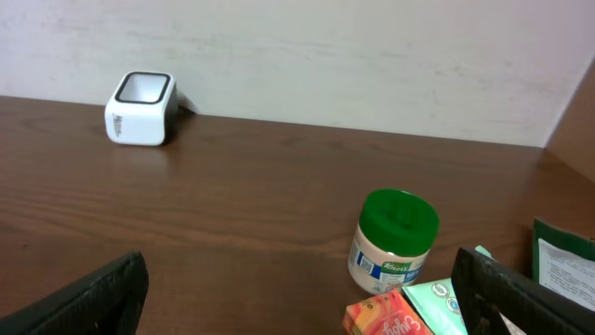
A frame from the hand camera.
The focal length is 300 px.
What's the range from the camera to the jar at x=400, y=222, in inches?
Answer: 10.0 in
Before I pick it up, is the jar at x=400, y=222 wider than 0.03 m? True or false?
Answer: true
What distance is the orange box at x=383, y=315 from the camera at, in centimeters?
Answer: 23.5 cm
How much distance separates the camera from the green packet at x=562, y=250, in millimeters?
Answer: 337 mm
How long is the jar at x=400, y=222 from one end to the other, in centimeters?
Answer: 9.9 cm
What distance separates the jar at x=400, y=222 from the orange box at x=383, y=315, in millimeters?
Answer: 75 mm
